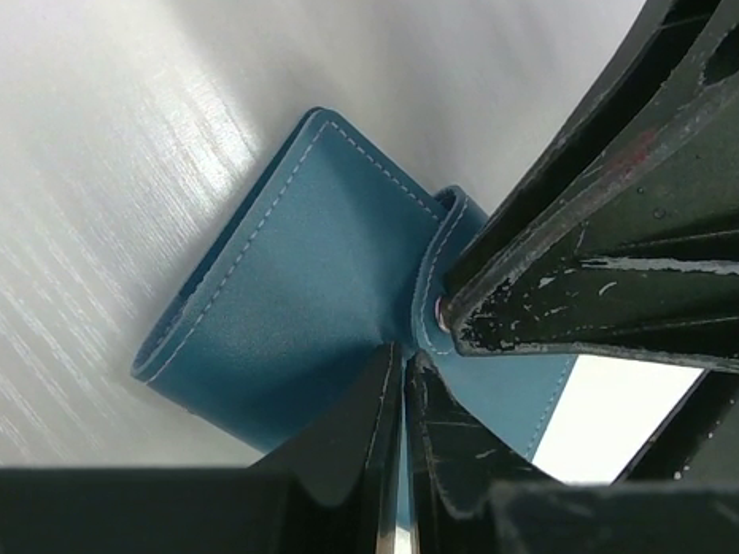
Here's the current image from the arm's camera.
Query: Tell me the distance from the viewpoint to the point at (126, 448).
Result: 13.8 centimeters or so.
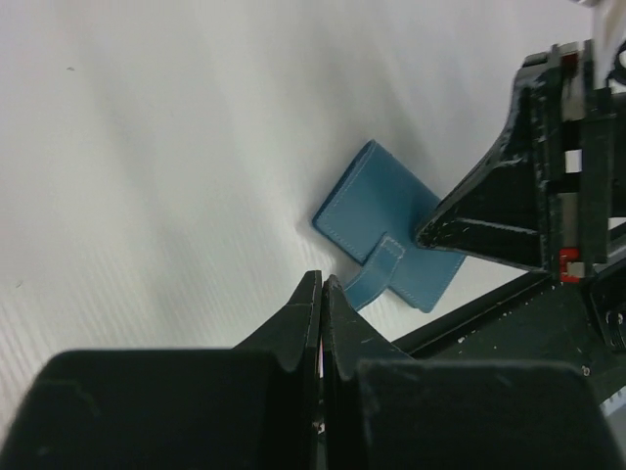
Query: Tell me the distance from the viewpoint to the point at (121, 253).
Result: 22.3 centimeters or so.
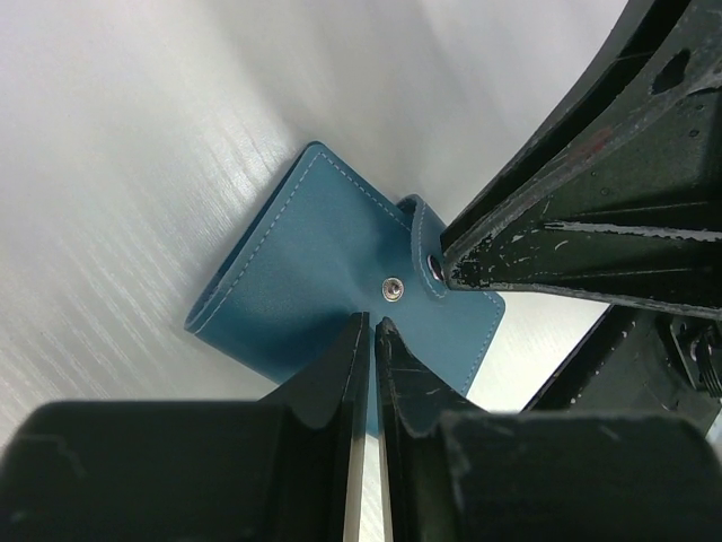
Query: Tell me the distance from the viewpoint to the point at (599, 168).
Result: 11.1 centimeters or so.
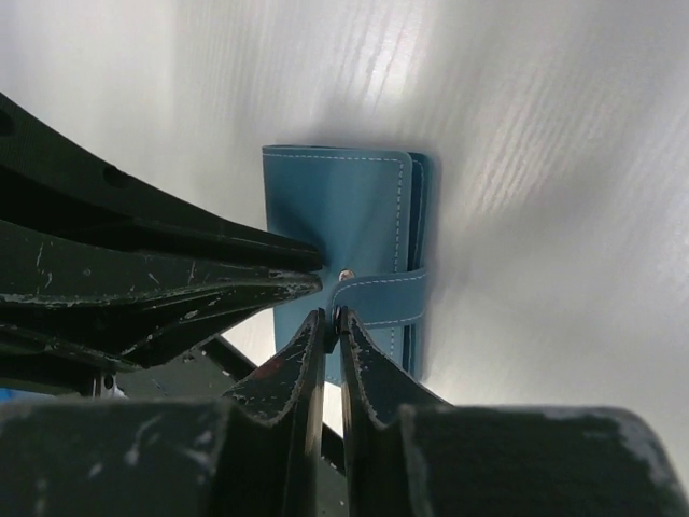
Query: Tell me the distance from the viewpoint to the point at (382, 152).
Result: 15.1 centimeters or so.
